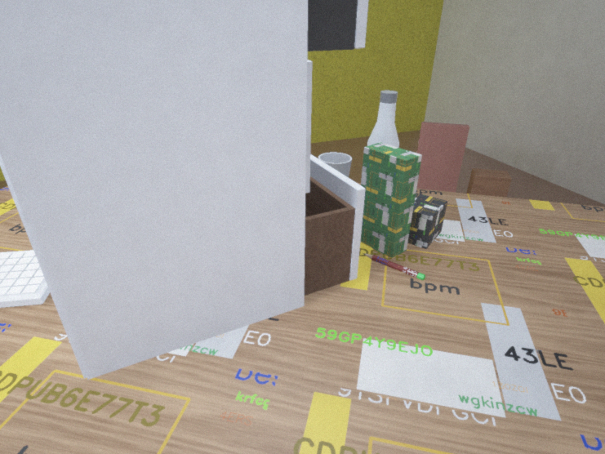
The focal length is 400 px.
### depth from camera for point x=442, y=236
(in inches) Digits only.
28.6

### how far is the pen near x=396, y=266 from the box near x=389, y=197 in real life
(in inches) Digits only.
4.3

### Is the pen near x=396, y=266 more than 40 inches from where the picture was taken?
No

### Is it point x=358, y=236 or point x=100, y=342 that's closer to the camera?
point x=100, y=342

